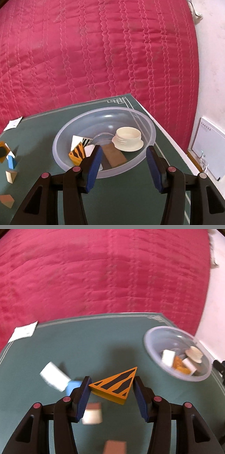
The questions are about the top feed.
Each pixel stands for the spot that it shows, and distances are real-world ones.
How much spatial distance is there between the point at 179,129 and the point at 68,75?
0.770 meters

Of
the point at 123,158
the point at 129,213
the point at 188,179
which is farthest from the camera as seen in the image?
the point at 123,158

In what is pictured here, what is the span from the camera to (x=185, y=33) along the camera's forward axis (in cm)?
41.5

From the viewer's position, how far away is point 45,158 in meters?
0.217

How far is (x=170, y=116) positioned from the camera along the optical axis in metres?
0.610

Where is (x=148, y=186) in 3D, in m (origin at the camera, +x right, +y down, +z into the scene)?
(0.052, 0.113, 0.135)

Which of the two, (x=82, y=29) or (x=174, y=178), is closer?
(x=174, y=178)

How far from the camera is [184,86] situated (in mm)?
546

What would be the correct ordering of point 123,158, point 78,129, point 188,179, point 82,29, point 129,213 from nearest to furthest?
point 188,179 → point 129,213 → point 123,158 → point 78,129 → point 82,29

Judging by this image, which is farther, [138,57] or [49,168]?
[138,57]

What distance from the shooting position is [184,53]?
46.9cm

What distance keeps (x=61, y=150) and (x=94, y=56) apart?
417mm

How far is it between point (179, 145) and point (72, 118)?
79.5cm

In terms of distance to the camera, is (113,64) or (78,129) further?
(113,64)

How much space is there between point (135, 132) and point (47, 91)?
491mm

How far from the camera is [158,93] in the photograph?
550mm

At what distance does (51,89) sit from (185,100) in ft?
2.519

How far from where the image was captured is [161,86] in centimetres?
54.0

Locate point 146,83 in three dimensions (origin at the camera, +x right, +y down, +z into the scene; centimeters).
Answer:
(17.2, -15.0, 52.8)

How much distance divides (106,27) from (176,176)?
570 mm

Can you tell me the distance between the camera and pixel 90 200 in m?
0.126

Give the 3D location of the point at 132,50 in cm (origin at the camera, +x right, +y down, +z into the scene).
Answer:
(8.8, -29.5, 45.9)

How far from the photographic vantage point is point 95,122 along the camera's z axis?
12.32 inches
